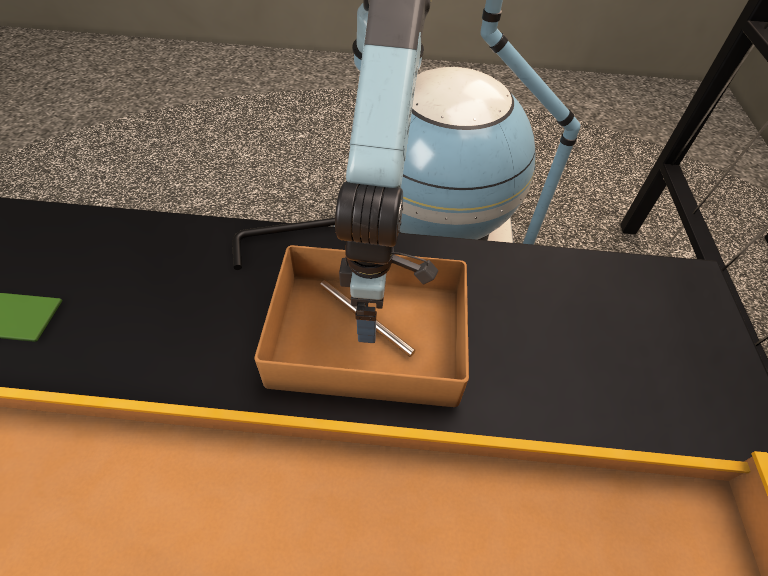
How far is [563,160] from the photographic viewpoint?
120.6 cm

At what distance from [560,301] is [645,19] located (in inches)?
100.46

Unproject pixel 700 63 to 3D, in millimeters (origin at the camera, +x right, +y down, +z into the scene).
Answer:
(1836, -1303, 2829)

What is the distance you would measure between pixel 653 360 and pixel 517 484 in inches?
13.77

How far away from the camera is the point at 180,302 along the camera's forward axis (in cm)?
89.4

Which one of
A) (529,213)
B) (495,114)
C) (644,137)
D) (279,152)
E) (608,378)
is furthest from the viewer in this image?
(644,137)

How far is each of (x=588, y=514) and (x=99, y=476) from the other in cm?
69.5

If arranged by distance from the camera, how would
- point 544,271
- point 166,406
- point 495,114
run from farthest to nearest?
1. point 495,114
2. point 544,271
3. point 166,406

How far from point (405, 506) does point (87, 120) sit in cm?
259.6

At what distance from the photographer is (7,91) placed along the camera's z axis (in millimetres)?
2585

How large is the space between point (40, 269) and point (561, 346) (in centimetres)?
98.2

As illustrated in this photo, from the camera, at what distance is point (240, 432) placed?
2.432ft

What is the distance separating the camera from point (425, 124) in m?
1.290

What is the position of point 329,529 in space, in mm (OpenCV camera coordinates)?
(-74, 328, 662)

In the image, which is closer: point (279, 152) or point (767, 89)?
point (279, 152)

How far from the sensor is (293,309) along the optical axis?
886 millimetres

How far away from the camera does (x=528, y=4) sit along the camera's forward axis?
2.668 metres

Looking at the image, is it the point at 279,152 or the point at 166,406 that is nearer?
the point at 166,406

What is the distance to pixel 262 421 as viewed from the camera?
2.291ft

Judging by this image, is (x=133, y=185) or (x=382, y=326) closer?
(x=382, y=326)

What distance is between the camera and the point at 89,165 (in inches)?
87.94

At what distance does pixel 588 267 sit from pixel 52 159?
238.5cm

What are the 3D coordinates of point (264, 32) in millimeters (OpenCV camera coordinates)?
(-715, -1528, 2917)
